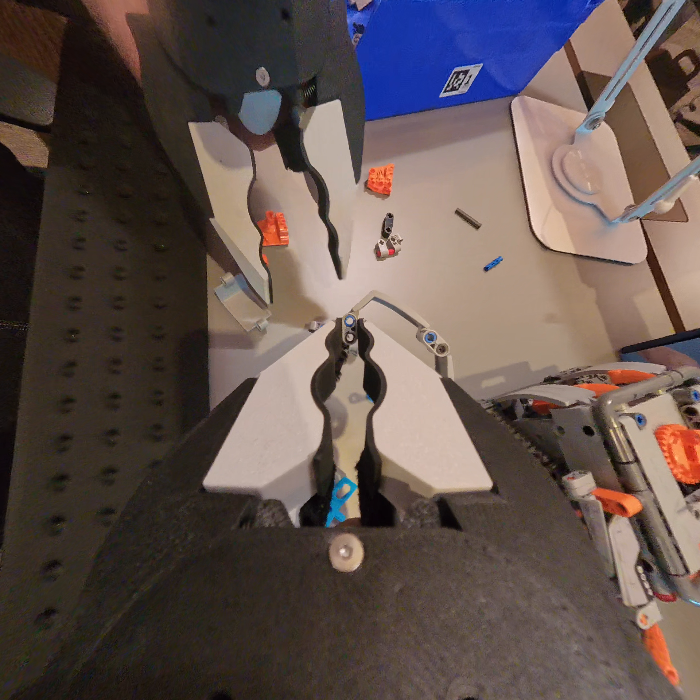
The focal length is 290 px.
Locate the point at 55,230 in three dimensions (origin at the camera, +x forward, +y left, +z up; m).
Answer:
(0.195, 0.196, 0.079)

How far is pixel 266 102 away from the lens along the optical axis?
0.483 feet

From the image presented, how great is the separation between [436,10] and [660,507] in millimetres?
356

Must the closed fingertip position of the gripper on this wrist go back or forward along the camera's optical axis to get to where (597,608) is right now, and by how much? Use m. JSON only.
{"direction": "back", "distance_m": 0.106}

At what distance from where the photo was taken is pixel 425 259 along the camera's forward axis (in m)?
0.286

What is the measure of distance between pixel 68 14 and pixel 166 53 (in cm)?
25.4

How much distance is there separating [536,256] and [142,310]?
371 mm

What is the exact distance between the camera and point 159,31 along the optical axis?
0.367ft

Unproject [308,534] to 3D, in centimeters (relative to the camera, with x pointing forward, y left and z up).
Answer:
(5.2, 0.7, -3.2)

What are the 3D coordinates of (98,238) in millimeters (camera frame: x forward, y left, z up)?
(200, 171, 76)

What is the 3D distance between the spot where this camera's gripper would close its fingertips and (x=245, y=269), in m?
0.080

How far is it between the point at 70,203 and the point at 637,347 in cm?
50.1

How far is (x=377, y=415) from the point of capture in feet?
0.265

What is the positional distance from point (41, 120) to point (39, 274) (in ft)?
1.131

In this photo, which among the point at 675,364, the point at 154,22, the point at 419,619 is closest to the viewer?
the point at 419,619

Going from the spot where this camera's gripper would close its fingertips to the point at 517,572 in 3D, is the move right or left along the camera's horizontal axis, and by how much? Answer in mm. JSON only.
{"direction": "right", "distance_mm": 27}

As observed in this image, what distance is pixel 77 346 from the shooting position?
0.597 ft

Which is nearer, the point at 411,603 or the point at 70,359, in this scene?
the point at 411,603

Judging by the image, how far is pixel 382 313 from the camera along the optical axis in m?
0.260

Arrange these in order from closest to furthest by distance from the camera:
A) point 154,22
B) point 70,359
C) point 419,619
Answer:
point 419,619 < point 154,22 < point 70,359

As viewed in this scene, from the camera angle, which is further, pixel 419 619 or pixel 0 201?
pixel 0 201

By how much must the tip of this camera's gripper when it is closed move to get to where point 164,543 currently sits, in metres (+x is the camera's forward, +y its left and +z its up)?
(-0.099, 0.035, -0.050)

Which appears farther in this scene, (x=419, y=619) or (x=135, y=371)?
(x=135, y=371)

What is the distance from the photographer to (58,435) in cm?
16.9

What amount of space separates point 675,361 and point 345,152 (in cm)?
33.7

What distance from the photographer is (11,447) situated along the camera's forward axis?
0.182m

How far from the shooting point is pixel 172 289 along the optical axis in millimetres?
205
